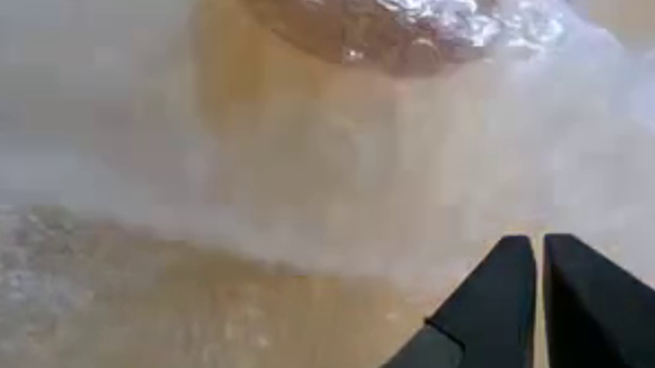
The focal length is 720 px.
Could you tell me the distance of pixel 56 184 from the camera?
0.833 feet

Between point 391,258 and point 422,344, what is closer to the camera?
point 422,344

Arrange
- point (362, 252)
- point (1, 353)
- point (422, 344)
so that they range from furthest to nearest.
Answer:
point (362, 252), point (1, 353), point (422, 344)

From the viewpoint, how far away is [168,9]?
1.051 ft

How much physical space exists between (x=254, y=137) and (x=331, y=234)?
0.168ft

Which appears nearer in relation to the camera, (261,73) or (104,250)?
(104,250)

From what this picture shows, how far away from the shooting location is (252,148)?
0.283 m

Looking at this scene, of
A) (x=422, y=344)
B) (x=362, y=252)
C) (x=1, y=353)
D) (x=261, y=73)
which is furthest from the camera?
(x=261, y=73)

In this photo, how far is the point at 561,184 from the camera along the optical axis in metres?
0.308

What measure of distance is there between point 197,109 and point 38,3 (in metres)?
0.078

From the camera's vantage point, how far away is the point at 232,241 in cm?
25.5

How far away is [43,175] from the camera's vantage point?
0.255 m

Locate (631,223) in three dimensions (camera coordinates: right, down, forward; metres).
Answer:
(0.135, 0.018, 0.302)

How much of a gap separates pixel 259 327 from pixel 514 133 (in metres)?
0.153

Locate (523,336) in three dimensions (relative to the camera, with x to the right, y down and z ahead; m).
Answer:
(0.022, 0.017, 0.077)

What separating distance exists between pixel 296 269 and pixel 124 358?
0.061m

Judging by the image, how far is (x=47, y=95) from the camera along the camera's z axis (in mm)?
277

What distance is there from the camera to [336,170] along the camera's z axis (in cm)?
28.5

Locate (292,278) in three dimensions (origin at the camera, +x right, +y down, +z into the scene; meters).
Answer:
(-0.011, 0.032, 0.251)

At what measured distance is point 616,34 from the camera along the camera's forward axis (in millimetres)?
405

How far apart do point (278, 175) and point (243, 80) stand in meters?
0.050

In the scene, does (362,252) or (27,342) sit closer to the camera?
(27,342)
